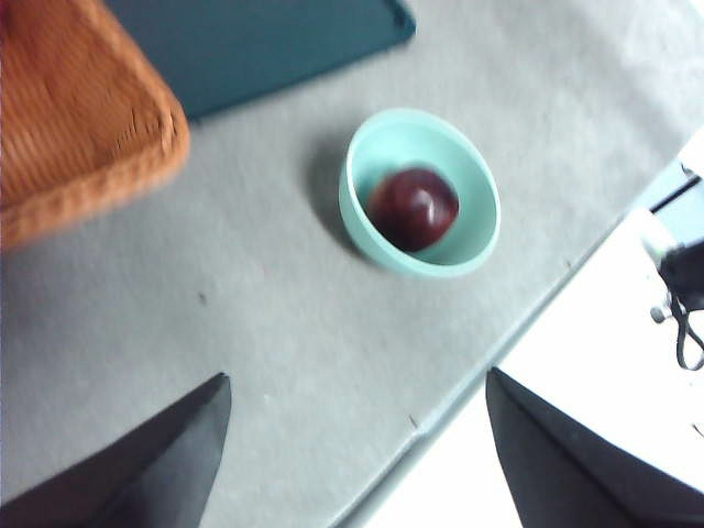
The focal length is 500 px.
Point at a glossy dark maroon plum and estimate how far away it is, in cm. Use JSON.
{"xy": [414, 206], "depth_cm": 33.4}
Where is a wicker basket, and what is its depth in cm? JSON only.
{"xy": [96, 129], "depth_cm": 28.8}
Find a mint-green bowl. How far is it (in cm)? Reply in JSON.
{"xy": [399, 138], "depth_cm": 37.2}
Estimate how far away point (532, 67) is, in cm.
53.2
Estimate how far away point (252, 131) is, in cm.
35.5
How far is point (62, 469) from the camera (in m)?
0.24
